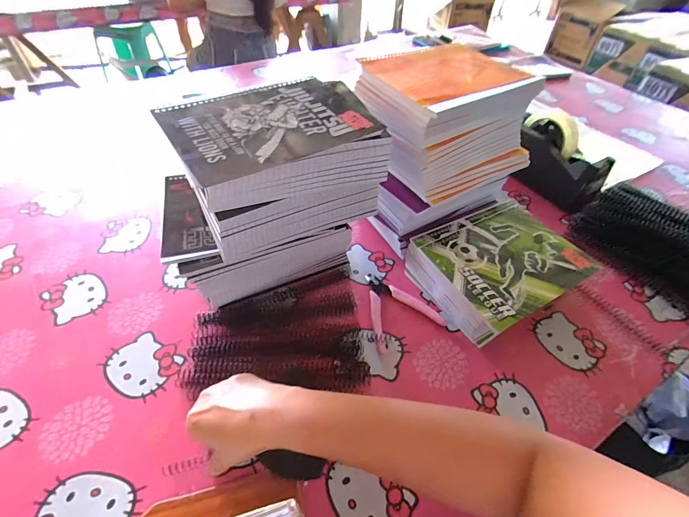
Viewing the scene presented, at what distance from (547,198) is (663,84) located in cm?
137.1

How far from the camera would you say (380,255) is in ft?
1.816

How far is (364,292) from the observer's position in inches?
19.62

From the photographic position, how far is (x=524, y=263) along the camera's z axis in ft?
1.536

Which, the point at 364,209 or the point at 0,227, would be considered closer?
the point at 364,209

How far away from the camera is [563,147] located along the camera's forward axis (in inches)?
24.23

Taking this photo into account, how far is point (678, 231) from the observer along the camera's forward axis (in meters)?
0.512

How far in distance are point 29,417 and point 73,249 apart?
258mm

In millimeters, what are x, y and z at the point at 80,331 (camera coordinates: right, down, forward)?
(-338, 94, 449)

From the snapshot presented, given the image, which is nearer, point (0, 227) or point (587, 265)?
point (587, 265)

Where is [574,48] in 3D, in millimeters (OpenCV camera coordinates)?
(1449, -1323, 2203)

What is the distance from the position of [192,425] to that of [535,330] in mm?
431

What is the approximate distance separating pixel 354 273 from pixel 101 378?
34.2 centimetres

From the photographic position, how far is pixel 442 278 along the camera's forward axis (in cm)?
45.6

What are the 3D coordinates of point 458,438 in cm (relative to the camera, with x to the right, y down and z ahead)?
(9.2, 14.5, 28.2)

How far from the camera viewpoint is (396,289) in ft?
1.641

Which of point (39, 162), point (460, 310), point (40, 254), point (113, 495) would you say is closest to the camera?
point (113, 495)

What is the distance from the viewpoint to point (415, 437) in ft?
0.937

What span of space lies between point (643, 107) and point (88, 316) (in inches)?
52.11

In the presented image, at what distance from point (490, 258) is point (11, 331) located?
625mm

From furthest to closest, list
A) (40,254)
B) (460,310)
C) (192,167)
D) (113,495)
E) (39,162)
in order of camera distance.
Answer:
1. (39,162)
2. (40,254)
3. (460,310)
4. (113,495)
5. (192,167)

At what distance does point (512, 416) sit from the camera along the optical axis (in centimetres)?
39.8
